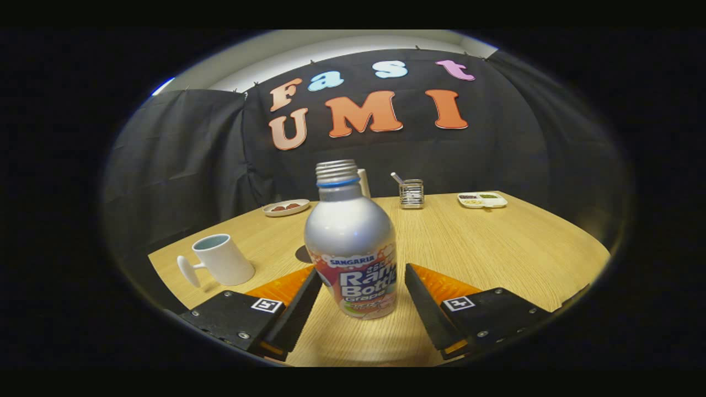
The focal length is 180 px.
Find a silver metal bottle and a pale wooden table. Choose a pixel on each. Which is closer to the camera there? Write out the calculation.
Silver metal bottle: at (351, 245), depth: about 10.7 cm
Pale wooden table: at (485, 248), depth: about 24.8 cm
Depths: 10.7 < 24.8
Closer: silver metal bottle
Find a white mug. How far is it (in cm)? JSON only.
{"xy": [220, 261], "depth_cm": 20.7}
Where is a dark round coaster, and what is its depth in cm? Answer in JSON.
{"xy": [303, 254], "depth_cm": 34.0}
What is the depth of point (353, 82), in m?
0.735
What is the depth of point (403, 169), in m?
0.849
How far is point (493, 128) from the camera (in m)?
0.635
